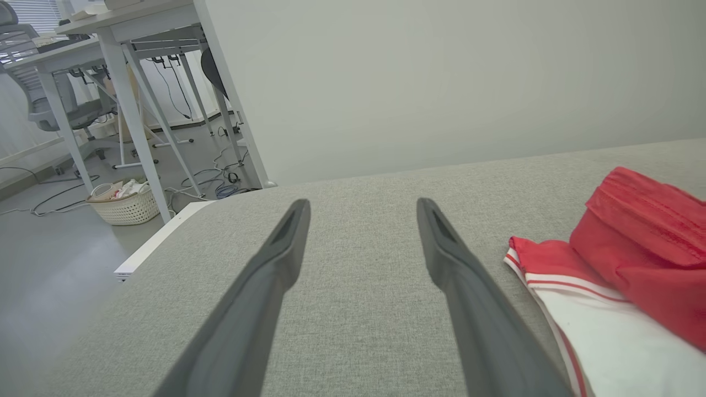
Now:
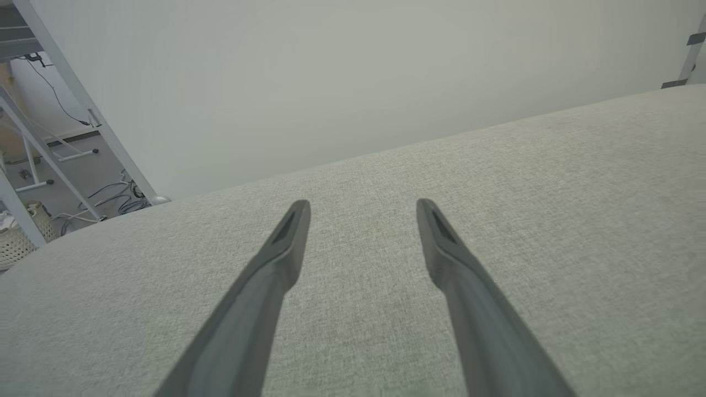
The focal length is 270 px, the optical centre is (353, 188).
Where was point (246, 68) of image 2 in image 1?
[357, 92]
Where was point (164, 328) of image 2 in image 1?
[339, 244]
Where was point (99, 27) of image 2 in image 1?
[260, 56]
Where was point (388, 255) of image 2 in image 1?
[470, 223]
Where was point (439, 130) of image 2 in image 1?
[504, 153]
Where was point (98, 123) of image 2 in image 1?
[241, 122]
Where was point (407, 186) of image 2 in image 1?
[481, 188]
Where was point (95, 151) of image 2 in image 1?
[190, 140]
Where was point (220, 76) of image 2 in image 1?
[337, 97]
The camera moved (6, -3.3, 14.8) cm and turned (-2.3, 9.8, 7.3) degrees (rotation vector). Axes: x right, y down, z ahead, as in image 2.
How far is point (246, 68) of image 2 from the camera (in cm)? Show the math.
Match in image 1: (357, 92)
Lens distortion: small
Corrected for the turn = (357, 92) rotated by (2.3, -9.8, -7.3) degrees = (297, 81)
Disparity in x = 297 - 246 = 51 px
Pixels from centre = 297 - 353 = -56 px
Depth = (focal length * move right - pixels from centre * move ahead) / disparity = (270 * 6 - (-56) * 14.8) / 51 = (1620 - (-828.8)) / 51 = 2448.8 / 51 = 48.0 cm
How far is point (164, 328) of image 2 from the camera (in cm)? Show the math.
Match in image 1: (339, 244)
Lens distortion: small
Corrected for the turn = (339, 244) rotated by (2.3, -9.8, -7.3) degrees = (299, 238)
Disparity in x = 299 - 164 = 135 px
Pixels from centre = 299 - 353 = -54 px
Depth = (focal length * move right - pixels from centre * move ahead) / disparity = (270 * 6 - (-54) * 14.8) / 135 = (1620 - (-799.2)) / 135 = 2419.2 / 135 = 17.9 cm
